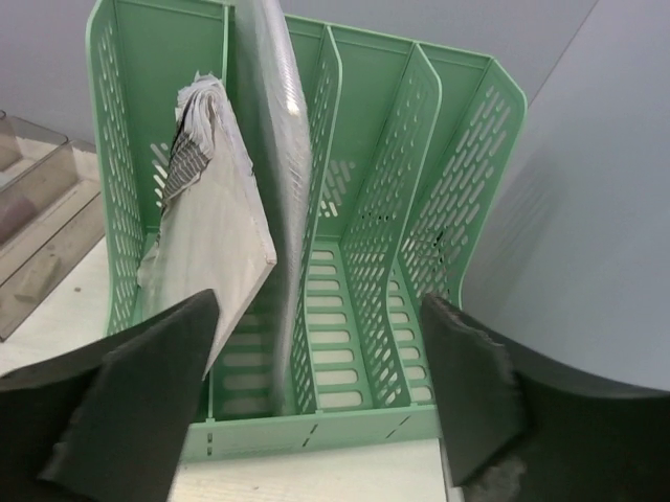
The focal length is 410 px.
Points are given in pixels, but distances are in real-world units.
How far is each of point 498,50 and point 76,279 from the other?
515 millimetres

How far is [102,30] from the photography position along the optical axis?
0.268 meters

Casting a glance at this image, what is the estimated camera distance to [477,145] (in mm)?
394

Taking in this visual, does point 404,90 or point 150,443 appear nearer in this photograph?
point 150,443

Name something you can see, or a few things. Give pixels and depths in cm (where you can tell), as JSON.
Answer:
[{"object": "green file rack", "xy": [419, 157], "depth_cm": 33.8}, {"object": "white wrapped sheet", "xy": [273, 126]}]

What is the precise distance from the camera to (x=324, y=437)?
0.346 metres

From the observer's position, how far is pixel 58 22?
439mm

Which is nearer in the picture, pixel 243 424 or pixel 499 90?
pixel 243 424

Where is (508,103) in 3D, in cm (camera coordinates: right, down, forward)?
(15.1, -13.5, 35.6)

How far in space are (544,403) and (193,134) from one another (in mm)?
251

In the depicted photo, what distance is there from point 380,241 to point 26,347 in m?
0.348

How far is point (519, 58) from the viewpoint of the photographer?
1.463 ft

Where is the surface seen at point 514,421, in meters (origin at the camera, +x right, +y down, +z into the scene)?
(0.033, 0.030, 0.074)

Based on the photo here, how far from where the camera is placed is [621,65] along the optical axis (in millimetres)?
352

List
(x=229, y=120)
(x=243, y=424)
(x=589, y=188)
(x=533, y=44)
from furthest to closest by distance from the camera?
(x=533, y=44) > (x=589, y=188) > (x=243, y=424) > (x=229, y=120)

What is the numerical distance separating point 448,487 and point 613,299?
8.89 inches

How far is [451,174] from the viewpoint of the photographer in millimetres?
437

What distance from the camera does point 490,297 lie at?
0.488m
